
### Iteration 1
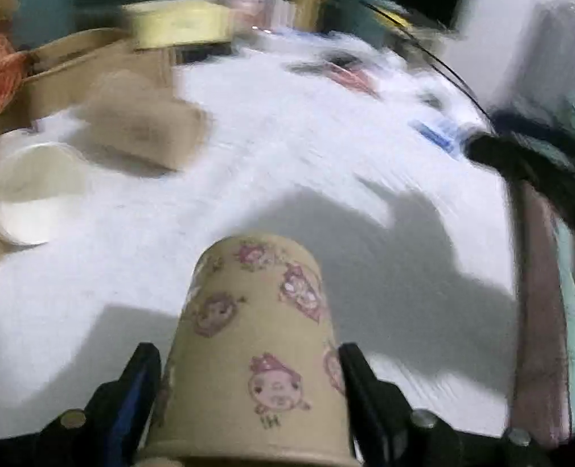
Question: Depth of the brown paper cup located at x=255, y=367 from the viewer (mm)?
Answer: 76

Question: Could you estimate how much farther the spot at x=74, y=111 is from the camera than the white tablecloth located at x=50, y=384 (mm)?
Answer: 181

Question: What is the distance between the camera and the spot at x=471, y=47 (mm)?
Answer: 1662


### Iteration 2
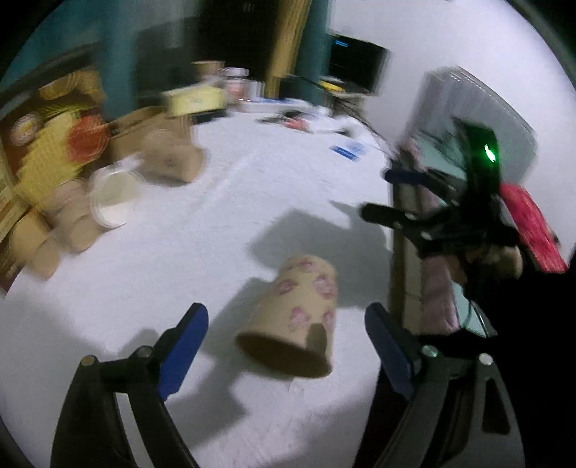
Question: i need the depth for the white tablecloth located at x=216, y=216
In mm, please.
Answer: 265


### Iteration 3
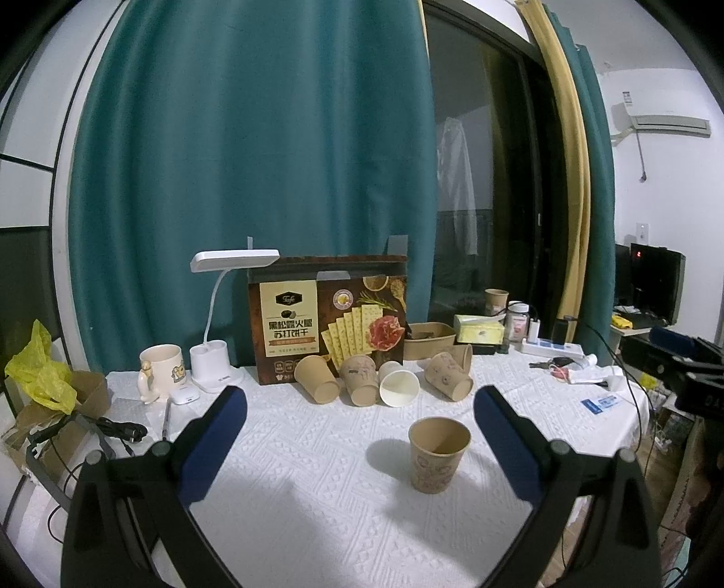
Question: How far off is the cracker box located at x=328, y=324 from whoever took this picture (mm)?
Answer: 559

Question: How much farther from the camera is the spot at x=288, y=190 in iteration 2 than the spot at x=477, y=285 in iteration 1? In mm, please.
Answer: 64

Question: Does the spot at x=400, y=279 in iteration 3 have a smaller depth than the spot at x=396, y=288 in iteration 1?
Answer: no

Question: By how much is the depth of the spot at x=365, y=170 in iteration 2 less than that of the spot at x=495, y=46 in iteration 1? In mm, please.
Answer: 1188

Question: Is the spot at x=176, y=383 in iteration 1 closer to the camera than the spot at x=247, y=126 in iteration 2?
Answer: yes

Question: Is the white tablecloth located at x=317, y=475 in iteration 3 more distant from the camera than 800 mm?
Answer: no

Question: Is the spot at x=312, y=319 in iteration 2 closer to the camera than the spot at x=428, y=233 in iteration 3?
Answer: yes

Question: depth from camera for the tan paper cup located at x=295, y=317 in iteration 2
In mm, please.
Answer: 130

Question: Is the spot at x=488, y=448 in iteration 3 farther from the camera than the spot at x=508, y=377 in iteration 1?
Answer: yes

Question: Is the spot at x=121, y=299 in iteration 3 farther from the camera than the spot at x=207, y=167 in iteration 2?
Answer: yes

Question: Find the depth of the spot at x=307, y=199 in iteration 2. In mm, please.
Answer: 309

